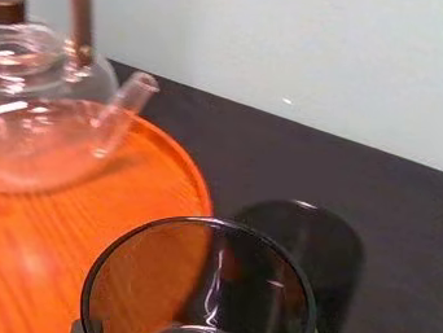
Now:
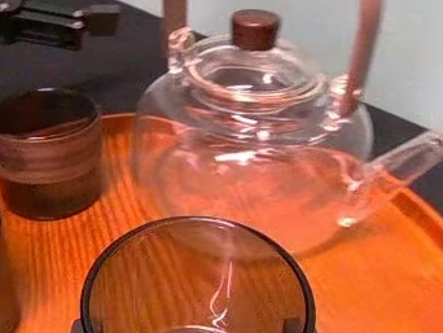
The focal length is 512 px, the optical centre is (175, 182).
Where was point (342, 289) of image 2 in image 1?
[102, 205]
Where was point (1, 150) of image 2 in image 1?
out of view
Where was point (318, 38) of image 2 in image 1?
[109, 22]
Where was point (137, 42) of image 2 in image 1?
out of view
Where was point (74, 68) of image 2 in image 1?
out of view
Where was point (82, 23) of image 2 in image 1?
out of view
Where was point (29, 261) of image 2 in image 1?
out of view
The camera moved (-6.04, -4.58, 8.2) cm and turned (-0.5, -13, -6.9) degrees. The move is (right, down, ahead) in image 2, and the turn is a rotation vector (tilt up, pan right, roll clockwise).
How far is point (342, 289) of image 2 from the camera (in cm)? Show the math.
Same point in image 1: (102, 205)
Lens distortion: small
Without the rotation = (102, 205) rotated by (0.5, 13, 6.9) degrees = (217, 198)
Disparity in x = 217 − 342 = -125 px
Pixels from centre = 217 − 175 = 42 px
Depth = (focal length × move right − pixels from centre × move ahead) / disparity = (512 × (-6.04) − 42 × 8.2) / (-125) = (-3092.48 − 344.4) / (-125) = -3436.88 / (-125) = 27.5 cm
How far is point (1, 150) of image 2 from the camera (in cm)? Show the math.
Same point in image 1: out of view, so can't triangulate
Depth by eye ≈ 29.1 cm
